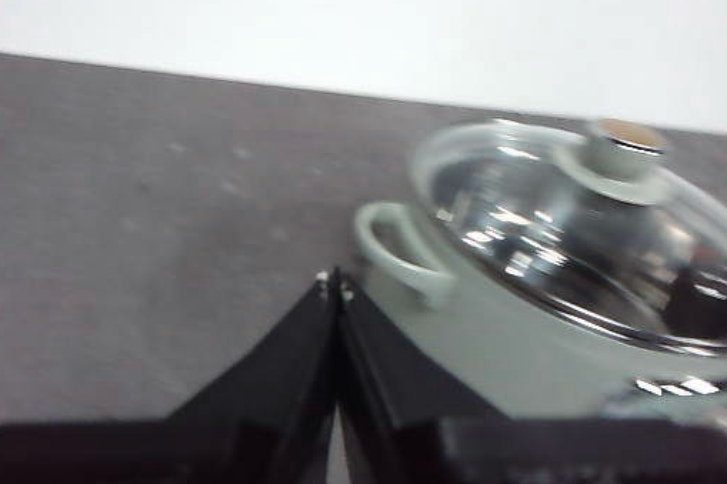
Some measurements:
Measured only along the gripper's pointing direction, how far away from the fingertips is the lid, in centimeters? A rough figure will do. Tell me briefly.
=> The lid: 27 cm.
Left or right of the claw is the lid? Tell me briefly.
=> Right!
